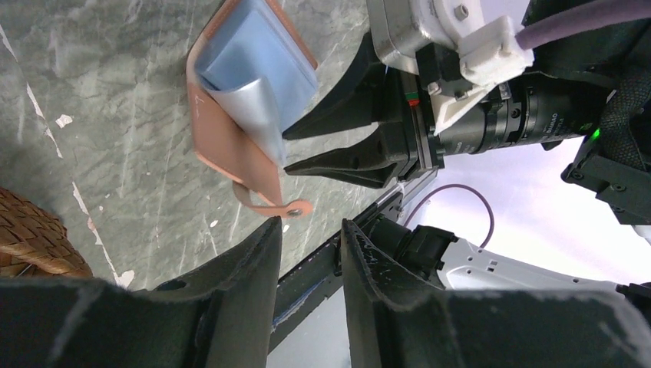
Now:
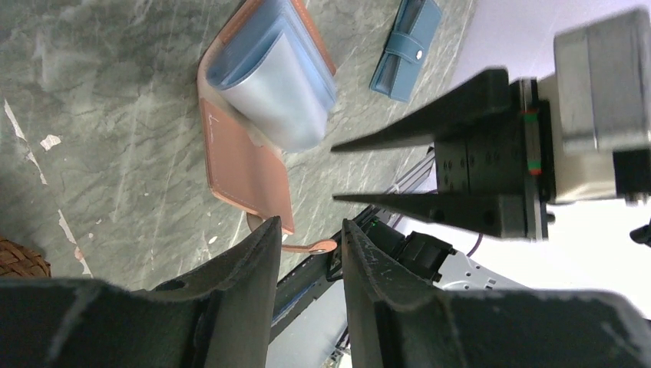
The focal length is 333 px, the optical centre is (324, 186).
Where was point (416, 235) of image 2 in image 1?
[420, 228]
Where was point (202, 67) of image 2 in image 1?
[190, 59]
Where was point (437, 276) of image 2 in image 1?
[440, 264]
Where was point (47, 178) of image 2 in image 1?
[62, 152]
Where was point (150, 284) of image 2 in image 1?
[157, 262]
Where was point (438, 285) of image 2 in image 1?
[442, 274]
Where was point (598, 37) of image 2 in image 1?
moved
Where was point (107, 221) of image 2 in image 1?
[115, 195]
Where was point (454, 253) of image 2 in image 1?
[456, 240]
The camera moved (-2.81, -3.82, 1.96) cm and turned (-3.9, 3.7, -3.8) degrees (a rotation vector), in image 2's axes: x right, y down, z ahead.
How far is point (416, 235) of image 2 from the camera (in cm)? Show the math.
In image 1: (420, 228)
Lens distortion: small
Without the rotation = (420, 228) rotated by (3.9, -3.7, 3.8) degrees = (394, 210)
Disparity in y = 210 - 235 = -25 px
Pixels from centre = 210 - 186 = 24 px
Depth = (focal length * move down - pixels from centre * move ahead) / disparity = (333 * (-3.82) - 24 * 1.96) / (-25) = (-1272.06 - 47.04) / (-25) = -1319.1 / (-25) = 52.8 cm
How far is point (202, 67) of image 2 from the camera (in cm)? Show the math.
In image 1: (190, 59)
Lens distortion: small
Without the rotation = (190, 59) rotated by (3.9, -3.7, 3.8) degrees = (170, 18)
Disparity in y = 18 - 67 = -49 px
Pixels from centre = 18 - 186 = -168 px
Depth = (focal length * move down - pixels from centre * move ahead) / disparity = (333 * (-3.82) - (-168) * 1.96) / (-49) = (-1272.06 - (-329.28)) / (-49) = -942.78 / (-49) = 19.2 cm
